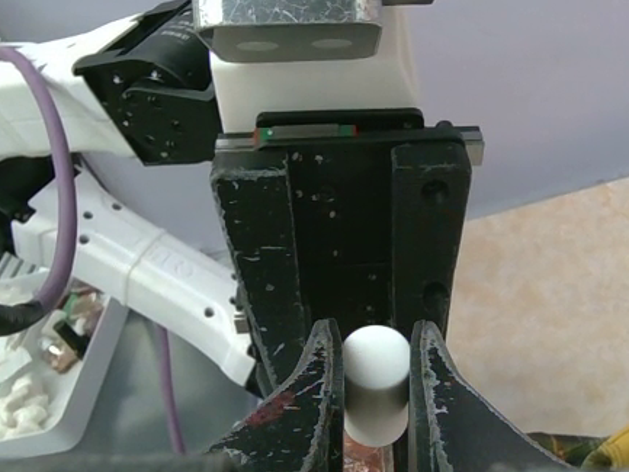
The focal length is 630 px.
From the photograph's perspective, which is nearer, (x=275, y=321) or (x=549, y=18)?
(x=275, y=321)

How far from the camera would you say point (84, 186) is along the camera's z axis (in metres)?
0.481

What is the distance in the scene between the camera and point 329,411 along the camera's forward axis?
92 mm

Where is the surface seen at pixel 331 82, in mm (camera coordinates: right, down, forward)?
(6, -44, 182)

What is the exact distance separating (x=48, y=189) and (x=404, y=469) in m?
0.361

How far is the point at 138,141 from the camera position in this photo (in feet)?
1.037

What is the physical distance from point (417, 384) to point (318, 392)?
1.7cm

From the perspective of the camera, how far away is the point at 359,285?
0.206m

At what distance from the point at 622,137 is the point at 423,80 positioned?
0.822ft

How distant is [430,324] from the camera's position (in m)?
0.134

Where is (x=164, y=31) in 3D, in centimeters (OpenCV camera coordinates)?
(-6.7, -9.4, 30.2)

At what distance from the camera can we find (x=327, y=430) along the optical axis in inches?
3.42

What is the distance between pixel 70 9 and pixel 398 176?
56.4 cm

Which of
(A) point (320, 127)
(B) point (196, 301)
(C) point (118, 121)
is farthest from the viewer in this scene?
(B) point (196, 301)

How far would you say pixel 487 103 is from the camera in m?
0.683

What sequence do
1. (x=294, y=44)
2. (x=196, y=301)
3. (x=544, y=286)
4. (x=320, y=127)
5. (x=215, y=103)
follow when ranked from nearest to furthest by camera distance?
(x=294, y=44), (x=320, y=127), (x=215, y=103), (x=196, y=301), (x=544, y=286)

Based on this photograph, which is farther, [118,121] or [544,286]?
[544,286]

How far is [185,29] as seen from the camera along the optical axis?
29.8cm

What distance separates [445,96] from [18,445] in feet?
1.847

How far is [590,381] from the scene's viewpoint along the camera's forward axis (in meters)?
0.499

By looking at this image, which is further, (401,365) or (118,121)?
(118,121)

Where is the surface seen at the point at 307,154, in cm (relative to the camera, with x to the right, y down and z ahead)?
(-0.1, -2.3, 18.1)

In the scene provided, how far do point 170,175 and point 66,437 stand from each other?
30.2cm
